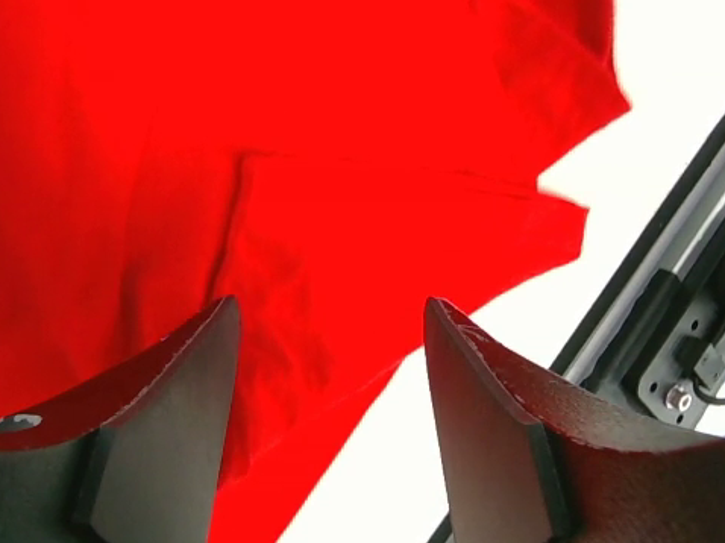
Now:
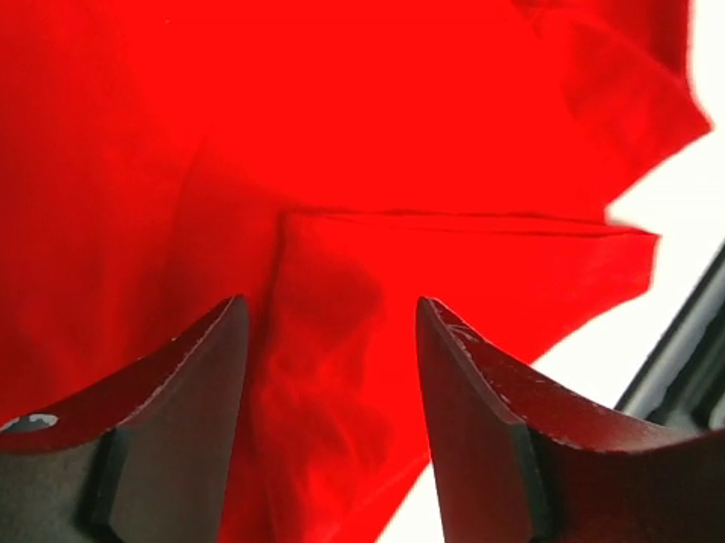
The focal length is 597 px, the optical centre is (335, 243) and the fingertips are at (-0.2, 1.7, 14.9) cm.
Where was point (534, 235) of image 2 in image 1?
[467, 193]
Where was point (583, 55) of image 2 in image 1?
[513, 33]
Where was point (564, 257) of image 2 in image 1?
[496, 216]
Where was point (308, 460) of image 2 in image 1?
[256, 372]
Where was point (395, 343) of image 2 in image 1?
[338, 282]
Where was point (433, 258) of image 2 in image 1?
[374, 207]
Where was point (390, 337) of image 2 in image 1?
[334, 277]
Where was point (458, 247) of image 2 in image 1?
[397, 199]
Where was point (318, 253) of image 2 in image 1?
[271, 194]
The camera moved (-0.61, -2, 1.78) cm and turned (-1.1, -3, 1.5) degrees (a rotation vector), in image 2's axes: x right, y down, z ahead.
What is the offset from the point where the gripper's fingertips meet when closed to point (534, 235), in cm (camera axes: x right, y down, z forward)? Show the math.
Same point in image 1: (467, 193)
Lens distortion: small
With the camera's turn undone = (467, 193) rotated by (1.1, 3, -1.5) degrees = (499, 177)
Shift in y = 177 - 235 = -58 px
Pixels from centre = 177 - 243 = -66 px
Depth = (focal length · move down - pixels from centre · move ahead) / shift = (597 · (-2) - (-66) · 1.78) / (-58) = (-1194 - (-117.48)) / (-58) = -1076.52 / (-58) = 18.6 cm
Right of the camera = (x - centre x) · depth / focal length = (534 - 335) · 18.6 / 597 = 6.2 cm
Down from the camera = (y - centre y) · depth / focal length = (235 - 243) · 18.6 / 597 = -0.2 cm
From the fingertips = (right, down, depth) - fingertips = (6.2, -0.2, 18.6) - (-0.2, 1.7, 14.9) = (6.4, -1.9, 3.7) cm
Between the fingers? no
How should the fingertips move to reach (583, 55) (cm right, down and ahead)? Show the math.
Same point in image 1: (513, 33)
Lens distortion: small
With the camera's turn undone = (513, 33) rotated by (1.1, 3, -1.5) degrees = (543, 11)
Shift in y = 11 - 55 = -44 px
Pixels from centre = 11 - 243 = -232 px
Depth = (focal length · move down - pixels from centre · move ahead) / shift = (597 · (-2) - (-232) · 1.78) / (-44) = (-1194 - (-412.96)) / (-44) = -781.04 / (-44) = 17.8 cm
Right of the camera = (x - centre x) · depth / focal length = (583 - 335) · 17.8 / 597 = 7.4 cm
Down from the camera = (y - centre y) · depth / focal length = (55 - 243) · 17.8 / 597 = -5.6 cm
From the fingertips = (right, down, depth) - fingertips = (7.4, -5.6, 17.8) - (-0.2, 1.7, 14.9) = (7.6, -7.3, 2.9) cm
Between the fingers? no
